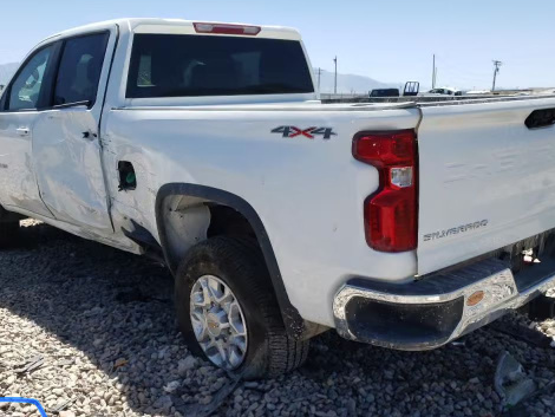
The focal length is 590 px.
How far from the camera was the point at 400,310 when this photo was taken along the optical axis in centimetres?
243

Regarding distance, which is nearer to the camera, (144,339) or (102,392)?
(102,392)

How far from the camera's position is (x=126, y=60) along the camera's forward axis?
3.99 meters

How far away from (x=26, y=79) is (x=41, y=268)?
1.72 m

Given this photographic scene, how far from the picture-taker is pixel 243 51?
181 inches

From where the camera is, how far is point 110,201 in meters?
4.00

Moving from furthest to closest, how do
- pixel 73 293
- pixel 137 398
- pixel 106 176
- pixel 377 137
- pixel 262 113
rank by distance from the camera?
1. pixel 73 293
2. pixel 106 176
3. pixel 137 398
4. pixel 262 113
5. pixel 377 137

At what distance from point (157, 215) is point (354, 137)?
5.13 ft

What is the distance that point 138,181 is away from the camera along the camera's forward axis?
3634 millimetres

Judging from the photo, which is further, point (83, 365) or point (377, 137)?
point (83, 365)

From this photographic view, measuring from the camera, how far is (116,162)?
3.79 meters

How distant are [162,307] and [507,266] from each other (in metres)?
2.71

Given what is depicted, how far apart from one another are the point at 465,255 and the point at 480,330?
4.82ft

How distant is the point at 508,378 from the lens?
322cm

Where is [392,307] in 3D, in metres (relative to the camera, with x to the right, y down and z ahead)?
(0.49, 0.42, 2.46)

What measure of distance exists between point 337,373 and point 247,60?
2514 mm

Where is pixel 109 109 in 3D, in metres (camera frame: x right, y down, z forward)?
(-1.09, -0.64, 3.89)

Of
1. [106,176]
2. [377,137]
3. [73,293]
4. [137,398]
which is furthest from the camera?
[73,293]

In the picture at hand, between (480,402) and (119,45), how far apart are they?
3.16m

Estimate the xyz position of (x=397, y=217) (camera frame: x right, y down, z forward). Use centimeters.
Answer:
(48, 4, 235)

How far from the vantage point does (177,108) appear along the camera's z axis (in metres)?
3.39

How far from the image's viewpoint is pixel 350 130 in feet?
7.69

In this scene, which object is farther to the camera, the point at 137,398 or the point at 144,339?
the point at 144,339
